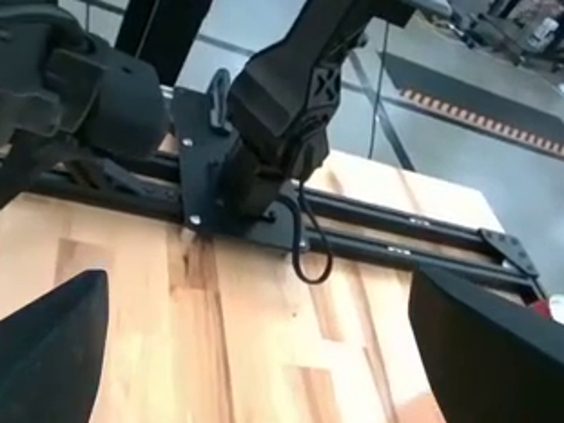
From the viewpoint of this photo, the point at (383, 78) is 317.0 cm away.
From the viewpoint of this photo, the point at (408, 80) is 332.4 cm away.
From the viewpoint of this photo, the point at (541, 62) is 462.9 cm away.
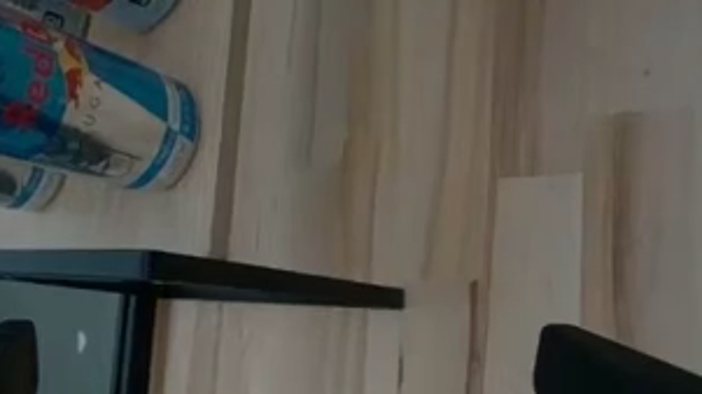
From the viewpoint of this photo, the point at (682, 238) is 34.0 cm away.
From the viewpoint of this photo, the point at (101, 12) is 32.0 cm away.
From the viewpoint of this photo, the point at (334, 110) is 46.3 cm away.
